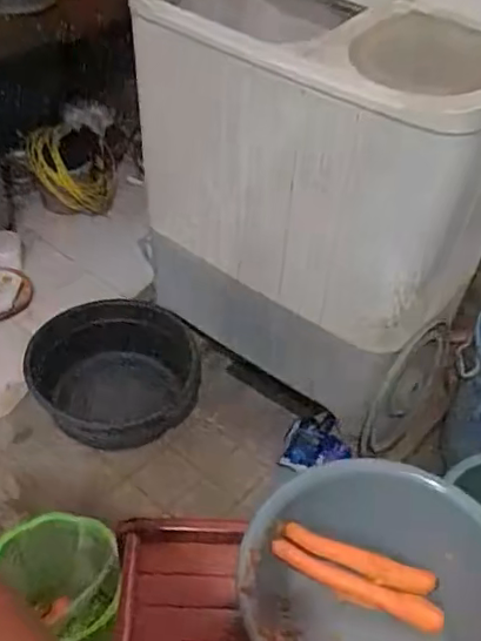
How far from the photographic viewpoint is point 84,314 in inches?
73.07

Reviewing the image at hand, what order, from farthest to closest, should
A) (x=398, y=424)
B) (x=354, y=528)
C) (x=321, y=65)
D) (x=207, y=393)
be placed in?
(x=207, y=393)
(x=398, y=424)
(x=321, y=65)
(x=354, y=528)

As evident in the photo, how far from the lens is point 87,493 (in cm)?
154.6

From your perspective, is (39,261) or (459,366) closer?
(459,366)

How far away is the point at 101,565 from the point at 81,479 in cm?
34.3

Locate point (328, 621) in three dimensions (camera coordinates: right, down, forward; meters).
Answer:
(0.108, 0.369, 0.782)

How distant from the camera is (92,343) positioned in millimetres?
1810

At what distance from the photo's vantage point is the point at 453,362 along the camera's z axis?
152.5cm

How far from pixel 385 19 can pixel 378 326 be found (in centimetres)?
56.1

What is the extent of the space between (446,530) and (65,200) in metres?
1.720

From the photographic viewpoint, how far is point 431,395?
156.4 centimetres

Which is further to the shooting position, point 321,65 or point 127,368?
point 127,368

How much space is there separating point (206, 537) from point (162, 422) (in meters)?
0.770

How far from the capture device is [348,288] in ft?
4.582

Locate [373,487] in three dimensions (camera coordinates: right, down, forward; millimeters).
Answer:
(154, 195, 759)

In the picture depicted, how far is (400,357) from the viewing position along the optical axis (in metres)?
1.575

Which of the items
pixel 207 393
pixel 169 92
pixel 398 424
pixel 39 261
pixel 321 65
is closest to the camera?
pixel 321 65

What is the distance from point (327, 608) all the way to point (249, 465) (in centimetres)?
91.2

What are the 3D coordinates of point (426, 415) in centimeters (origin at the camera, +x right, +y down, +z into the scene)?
(44.3, 22.8, 158.1)

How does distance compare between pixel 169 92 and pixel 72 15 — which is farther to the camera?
pixel 72 15

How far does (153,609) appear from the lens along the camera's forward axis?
31.04 inches

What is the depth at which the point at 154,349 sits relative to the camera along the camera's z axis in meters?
1.773

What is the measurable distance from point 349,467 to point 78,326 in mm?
1211
